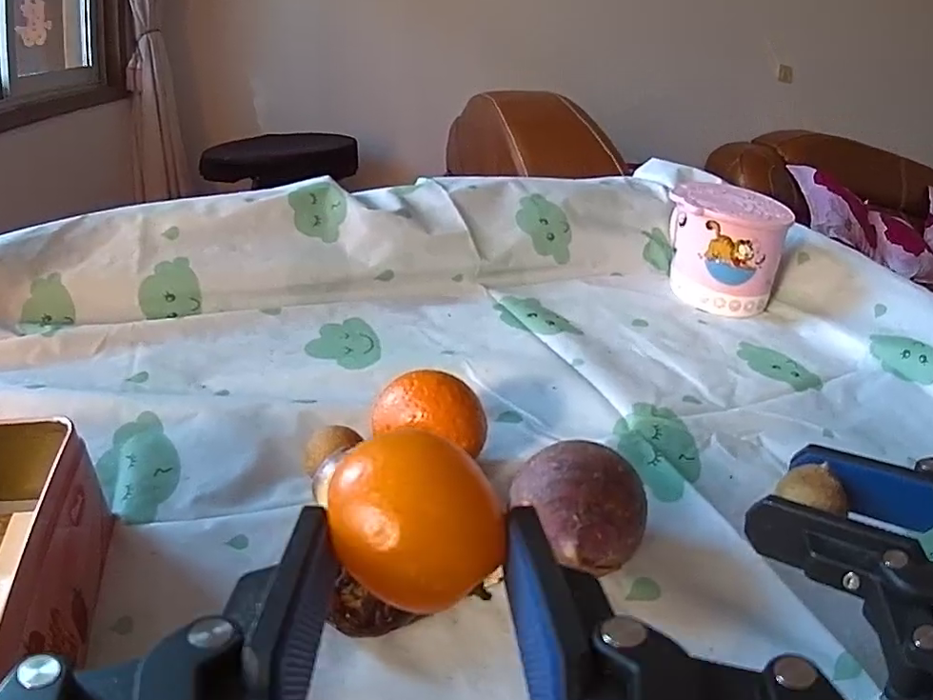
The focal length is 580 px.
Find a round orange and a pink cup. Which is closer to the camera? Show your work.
Round orange: at (415, 516), depth ≈ 10.4 cm
Pink cup: at (727, 232), depth ≈ 36.5 cm
Comparison: 10.4 < 36.5
Closer to the camera: round orange
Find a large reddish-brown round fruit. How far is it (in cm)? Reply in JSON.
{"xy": [585, 495], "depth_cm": 17.5}
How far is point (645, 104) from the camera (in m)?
2.239
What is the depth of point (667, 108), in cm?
224.3
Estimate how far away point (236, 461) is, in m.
0.242
